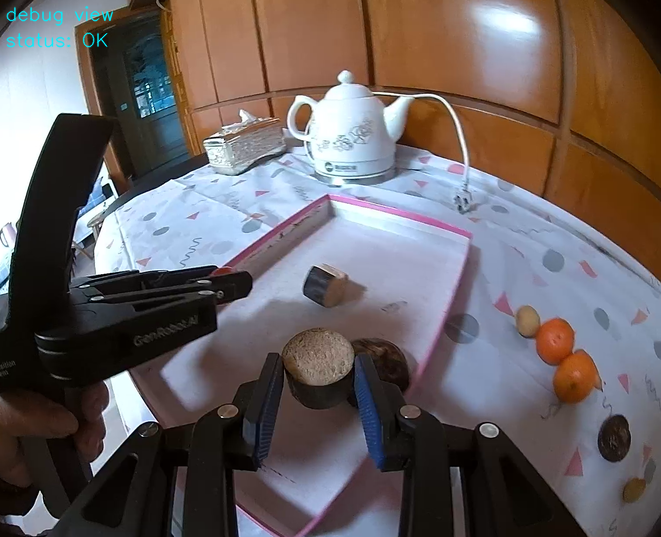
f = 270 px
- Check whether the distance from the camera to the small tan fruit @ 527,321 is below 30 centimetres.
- Yep
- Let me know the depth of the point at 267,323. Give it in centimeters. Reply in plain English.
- The range from the camera to the point at 267,323 is 21.9 centimetres.
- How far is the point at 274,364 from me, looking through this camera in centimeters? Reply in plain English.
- Measured from the camera, the point at 274,364 is 10.7 centimetres away.
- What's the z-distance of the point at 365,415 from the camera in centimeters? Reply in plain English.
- The range from the camera to the point at 365,415 is 8.8 centimetres.
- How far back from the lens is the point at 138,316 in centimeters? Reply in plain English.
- The z-distance from the camera to the point at 138,316 is 7.6 centimetres.
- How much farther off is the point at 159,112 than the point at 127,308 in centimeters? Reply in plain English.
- The point at 159,112 sits deeper in the scene than the point at 127,308, by 287.4 centimetres.
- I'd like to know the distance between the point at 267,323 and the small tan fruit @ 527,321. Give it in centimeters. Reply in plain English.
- The actual distance between the point at 267,323 and the small tan fruit @ 527,321 is close to 22.7 centimetres.
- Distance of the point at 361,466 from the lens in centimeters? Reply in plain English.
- The point at 361,466 sits 12.5 centimetres from the camera.
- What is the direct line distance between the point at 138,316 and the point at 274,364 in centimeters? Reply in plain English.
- Measured point to point, the point at 138,316 and the point at 274,364 are 5.9 centimetres apart.
